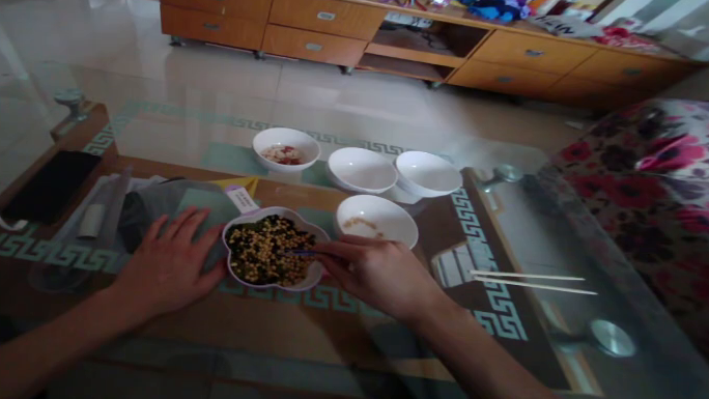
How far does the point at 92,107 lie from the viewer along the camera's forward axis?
0.579 m

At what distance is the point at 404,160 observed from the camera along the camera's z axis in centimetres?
63.9

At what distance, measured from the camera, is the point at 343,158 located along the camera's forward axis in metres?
0.571

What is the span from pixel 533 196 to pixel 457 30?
135.3 centimetres

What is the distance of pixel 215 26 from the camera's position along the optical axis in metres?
1.289

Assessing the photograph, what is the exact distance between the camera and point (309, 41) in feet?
4.798

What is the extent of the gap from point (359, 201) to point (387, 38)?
1.734m

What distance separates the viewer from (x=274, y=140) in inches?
21.53

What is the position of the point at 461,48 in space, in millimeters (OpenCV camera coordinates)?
(611, -1166, 1944)

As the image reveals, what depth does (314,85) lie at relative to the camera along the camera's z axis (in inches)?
70.31

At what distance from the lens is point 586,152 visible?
138.0cm

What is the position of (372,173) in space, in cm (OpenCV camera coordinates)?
(2.8, -6.2, 59.9)

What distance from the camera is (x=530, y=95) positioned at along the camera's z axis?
218.7 cm

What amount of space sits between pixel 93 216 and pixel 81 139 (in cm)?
24.5

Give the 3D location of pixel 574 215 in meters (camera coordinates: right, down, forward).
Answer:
(0.707, 0.047, 1.377)
